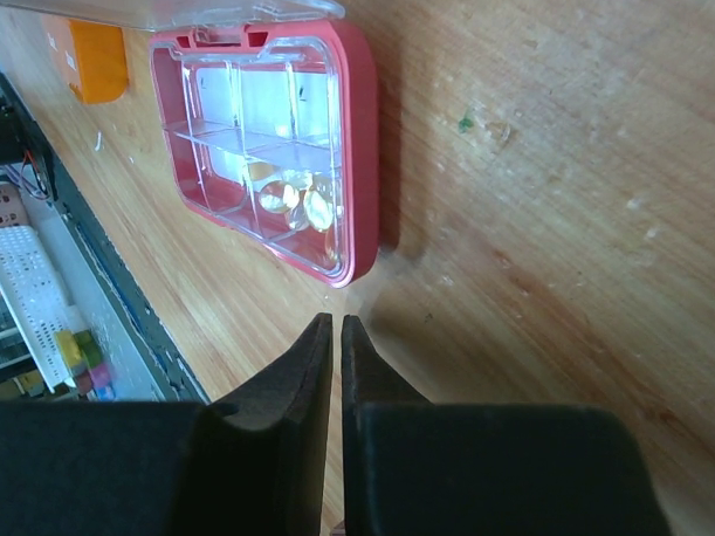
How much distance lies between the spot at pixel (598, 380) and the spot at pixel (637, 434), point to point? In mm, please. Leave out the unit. 13
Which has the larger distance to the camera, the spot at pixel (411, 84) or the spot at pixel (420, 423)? spot at pixel (411, 84)
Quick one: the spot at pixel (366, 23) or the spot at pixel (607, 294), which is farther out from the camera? spot at pixel (366, 23)
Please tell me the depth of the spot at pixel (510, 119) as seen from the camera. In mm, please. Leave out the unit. 91
